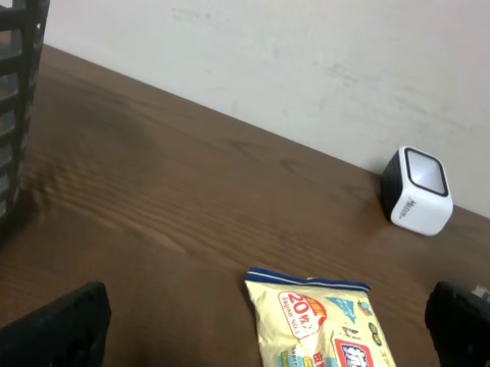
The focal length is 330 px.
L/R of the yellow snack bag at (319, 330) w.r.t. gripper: right
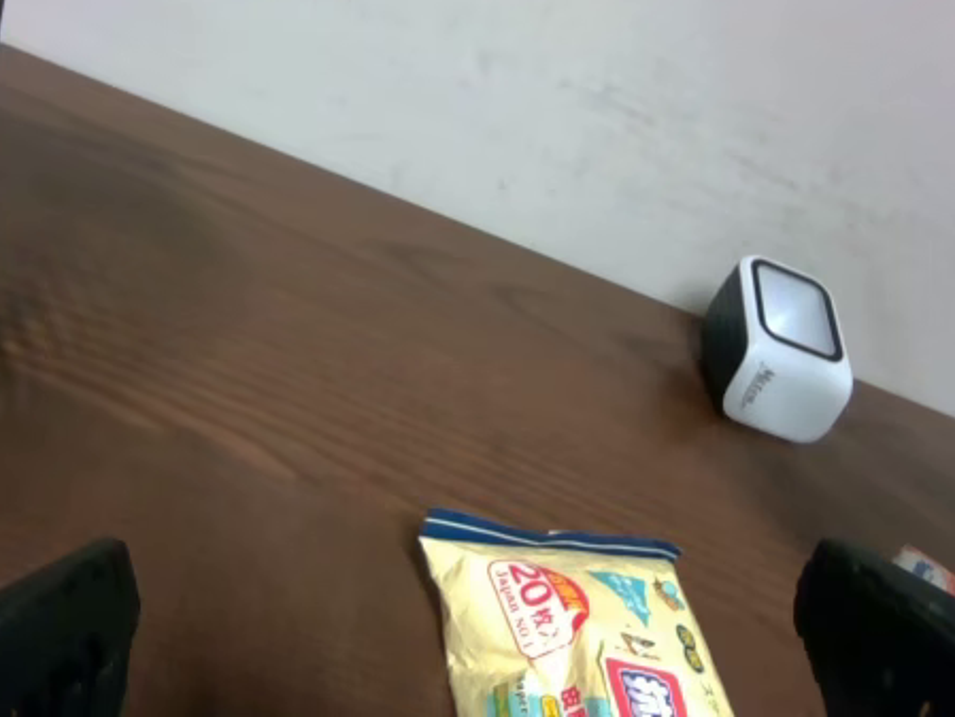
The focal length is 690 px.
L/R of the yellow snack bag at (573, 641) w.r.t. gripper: right
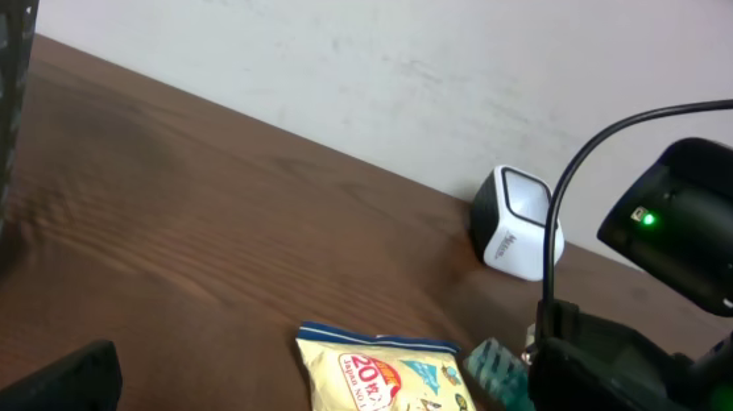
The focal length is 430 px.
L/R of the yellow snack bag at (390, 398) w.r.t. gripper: right
